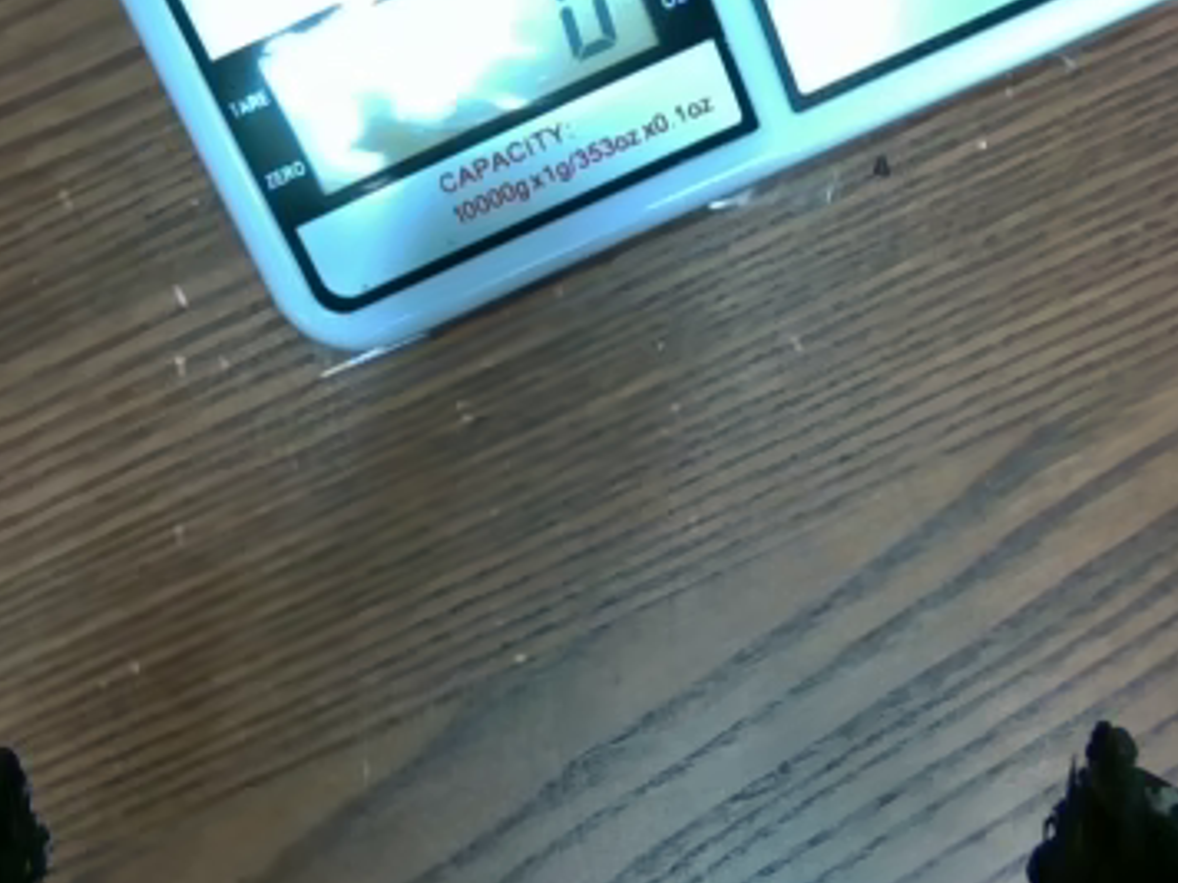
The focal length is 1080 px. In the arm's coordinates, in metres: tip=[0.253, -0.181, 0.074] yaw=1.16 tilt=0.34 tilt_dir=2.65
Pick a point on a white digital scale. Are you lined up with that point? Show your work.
White digital scale: pixel (507, 34)
Going straight down, the gripper lands at: (545, 577)
Error right in the picture ≈ -0.006 m
Error up in the picture ≈ 0.081 m
Picture right, in the arm's axes = (cos(yaw), sin(yaw)) = (cos(1.16), sin(1.16)) = (0.399, 0.917)
Picture up, in the arm's axes = (-sin(yaw), cos(yaw)) = (-0.917, 0.399)
Move = error right × picture right + error up × picture up = -0.006 × (0.399, 0.917) + 0.081 × (-0.917, 0.399) = (-0.077, 0.027) m
New position = tip + move = (0.253, -0.181) + (-0.077, 0.027) = (0.176, -0.154) m
Distance to move = √((-0.077)² + 0.027²) = 0.082 m
Lined up (within 0.02 m)? 0.082 ≥ 0.02, so no
